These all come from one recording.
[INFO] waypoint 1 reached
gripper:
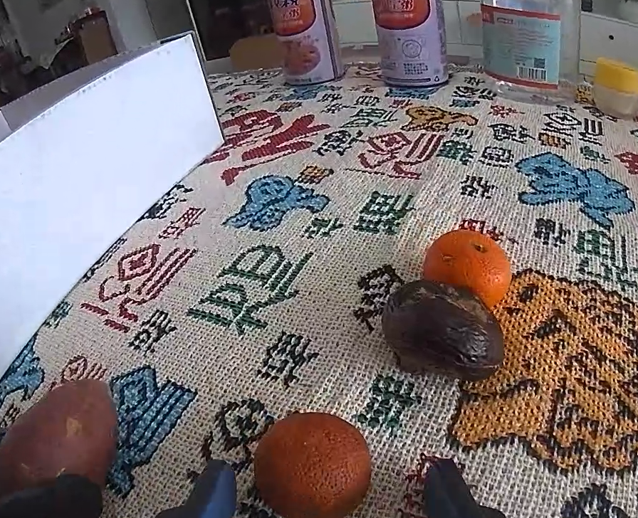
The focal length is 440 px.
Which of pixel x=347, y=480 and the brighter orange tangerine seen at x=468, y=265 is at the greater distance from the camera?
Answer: the brighter orange tangerine seen at x=468, y=265
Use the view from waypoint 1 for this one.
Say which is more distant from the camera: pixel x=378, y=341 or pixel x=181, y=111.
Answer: pixel x=181, y=111
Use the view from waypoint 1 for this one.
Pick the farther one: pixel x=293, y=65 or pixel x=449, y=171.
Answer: pixel x=293, y=65
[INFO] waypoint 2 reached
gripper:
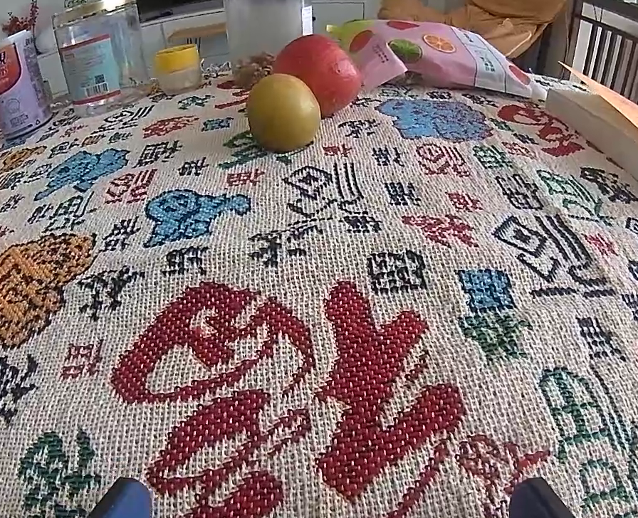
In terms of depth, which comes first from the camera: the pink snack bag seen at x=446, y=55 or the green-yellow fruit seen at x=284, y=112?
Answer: the green-yellow fruit
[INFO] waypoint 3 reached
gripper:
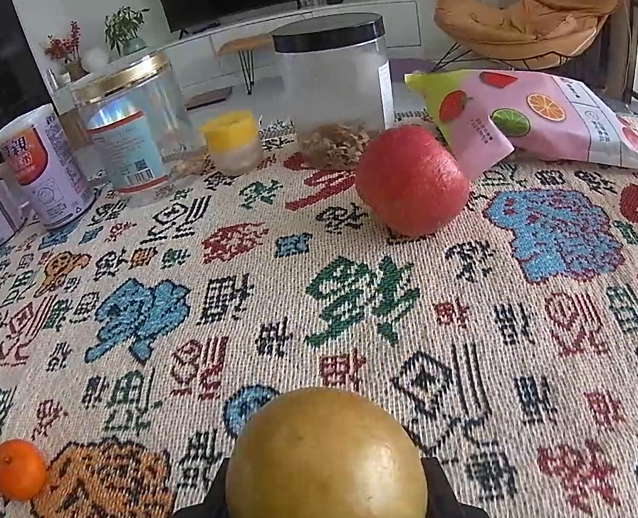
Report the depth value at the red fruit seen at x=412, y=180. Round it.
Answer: 23 cm
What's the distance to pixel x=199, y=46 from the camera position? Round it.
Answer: 238 cm
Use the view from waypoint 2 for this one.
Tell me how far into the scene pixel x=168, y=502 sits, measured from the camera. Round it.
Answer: 11 cm
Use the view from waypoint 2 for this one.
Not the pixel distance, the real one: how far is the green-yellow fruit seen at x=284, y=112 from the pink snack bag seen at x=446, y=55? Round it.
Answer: 20 cm
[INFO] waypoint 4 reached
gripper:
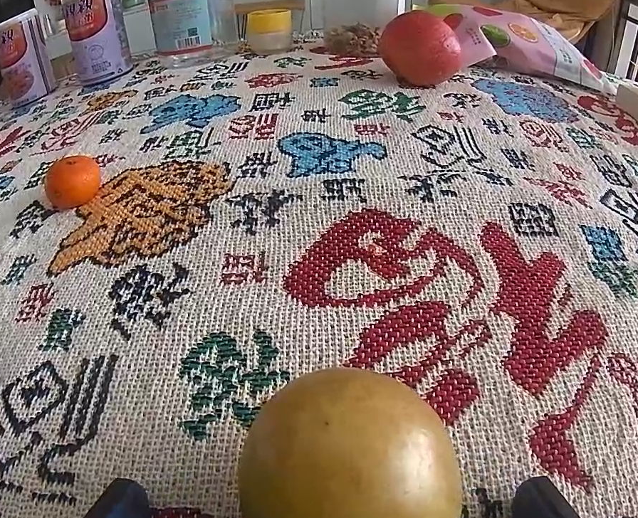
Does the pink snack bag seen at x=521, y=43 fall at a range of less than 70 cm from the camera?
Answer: yes
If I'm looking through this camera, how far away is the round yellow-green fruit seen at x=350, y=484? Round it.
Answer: 7 cm
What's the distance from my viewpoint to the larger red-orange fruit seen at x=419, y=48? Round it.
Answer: 30 cm
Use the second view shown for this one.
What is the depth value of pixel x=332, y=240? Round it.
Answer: 19 cm
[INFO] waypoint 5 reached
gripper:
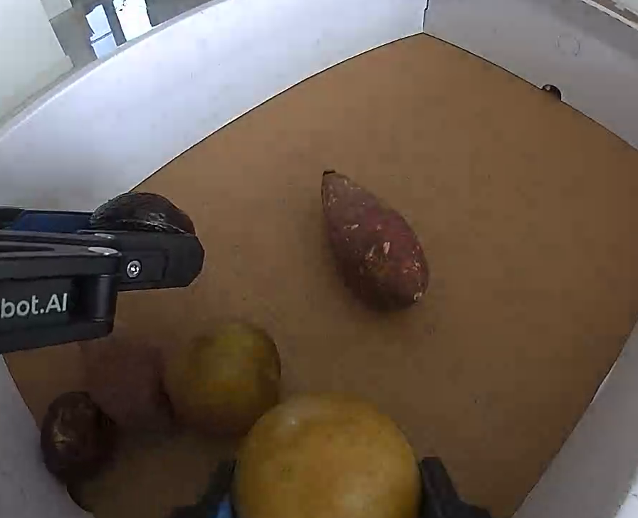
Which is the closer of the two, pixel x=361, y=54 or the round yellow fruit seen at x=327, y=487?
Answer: the round yellow fruit seen at x=327, y=487
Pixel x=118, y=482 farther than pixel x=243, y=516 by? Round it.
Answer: 8 cm
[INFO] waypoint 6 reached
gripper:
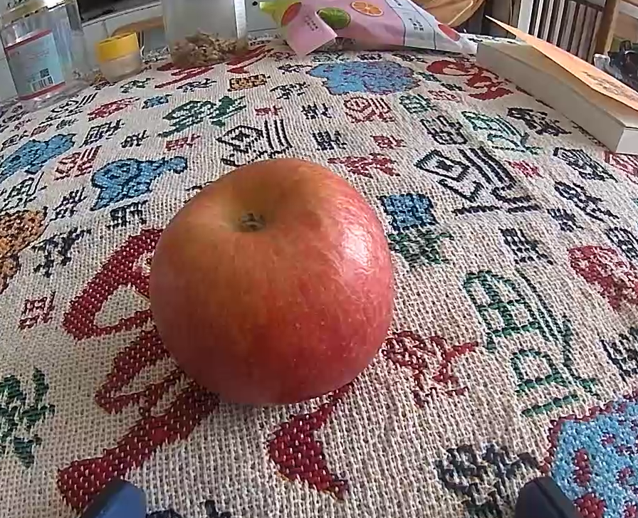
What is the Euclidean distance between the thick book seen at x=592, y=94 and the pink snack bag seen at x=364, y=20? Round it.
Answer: 21 cm
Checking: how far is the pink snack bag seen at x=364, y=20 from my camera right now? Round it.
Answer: 38 cm
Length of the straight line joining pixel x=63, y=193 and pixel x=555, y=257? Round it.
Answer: 26 cm
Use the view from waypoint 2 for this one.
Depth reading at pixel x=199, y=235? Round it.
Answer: 21 cm
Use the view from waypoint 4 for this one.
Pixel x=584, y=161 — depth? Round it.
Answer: 25 cm
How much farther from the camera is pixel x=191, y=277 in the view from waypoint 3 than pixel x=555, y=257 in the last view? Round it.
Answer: 10 cm
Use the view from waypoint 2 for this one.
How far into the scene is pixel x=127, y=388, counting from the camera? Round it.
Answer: 14 cm
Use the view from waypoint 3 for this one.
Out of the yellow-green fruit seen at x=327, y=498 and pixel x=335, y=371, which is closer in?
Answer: the yellow-green fruit seen at x=327, y=498
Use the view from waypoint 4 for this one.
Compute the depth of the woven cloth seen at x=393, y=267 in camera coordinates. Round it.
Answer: 17 cm
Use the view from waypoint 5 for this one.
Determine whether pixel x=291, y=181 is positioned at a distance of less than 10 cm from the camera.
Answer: no
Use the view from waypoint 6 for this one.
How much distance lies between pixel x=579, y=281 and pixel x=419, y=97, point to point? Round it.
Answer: 19 cm
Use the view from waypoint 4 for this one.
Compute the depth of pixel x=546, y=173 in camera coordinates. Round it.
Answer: 23 cm
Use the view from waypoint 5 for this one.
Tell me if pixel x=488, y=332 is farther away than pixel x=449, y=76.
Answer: no
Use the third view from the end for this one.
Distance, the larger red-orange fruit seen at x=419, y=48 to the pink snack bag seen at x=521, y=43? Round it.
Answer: 15 cm
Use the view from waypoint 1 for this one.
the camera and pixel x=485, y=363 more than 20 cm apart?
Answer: no
